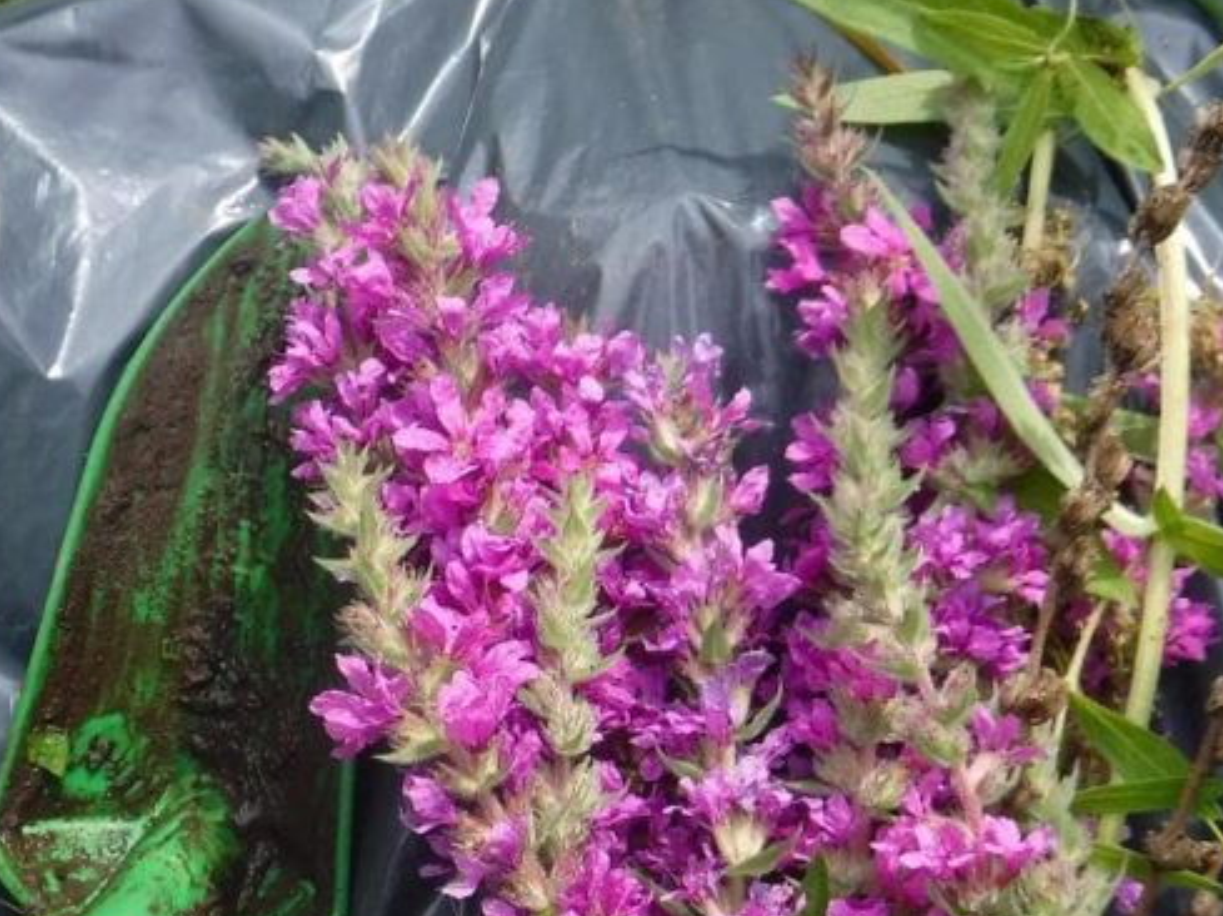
more distant: the plant stem at (x=1166, y=421) or the green trowel at (x=156, y=824) = green trowel
lens-to-purple loosestrife plant at (x=819, y=804) distance (metres) = 0.66
